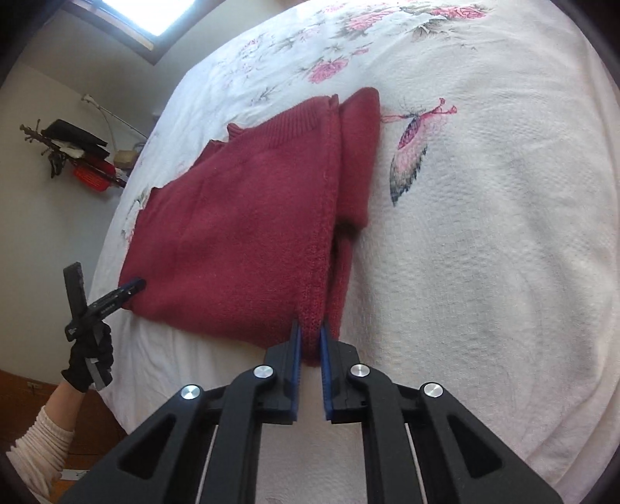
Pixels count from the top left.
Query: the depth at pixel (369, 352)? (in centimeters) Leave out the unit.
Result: 14.5
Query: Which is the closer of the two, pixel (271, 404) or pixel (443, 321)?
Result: pixel (271, 404)
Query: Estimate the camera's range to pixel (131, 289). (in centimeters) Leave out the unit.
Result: 30.6
